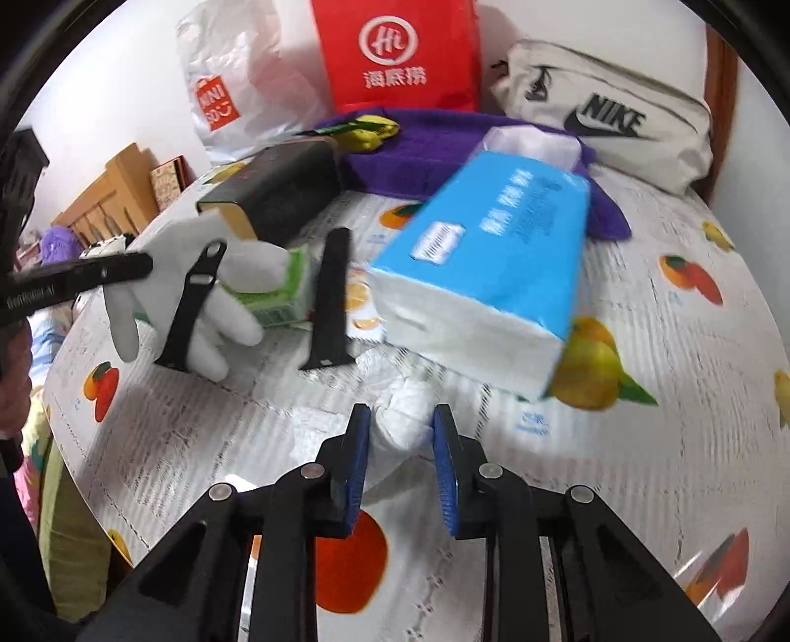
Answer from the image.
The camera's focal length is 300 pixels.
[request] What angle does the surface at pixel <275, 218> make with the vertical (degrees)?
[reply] 1
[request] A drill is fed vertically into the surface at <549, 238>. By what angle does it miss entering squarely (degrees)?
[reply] 4
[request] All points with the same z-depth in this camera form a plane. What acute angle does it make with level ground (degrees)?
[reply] 39
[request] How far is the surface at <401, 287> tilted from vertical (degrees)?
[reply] 2
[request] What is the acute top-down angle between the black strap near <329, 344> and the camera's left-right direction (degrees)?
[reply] 89
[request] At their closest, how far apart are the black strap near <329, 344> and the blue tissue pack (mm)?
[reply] 20
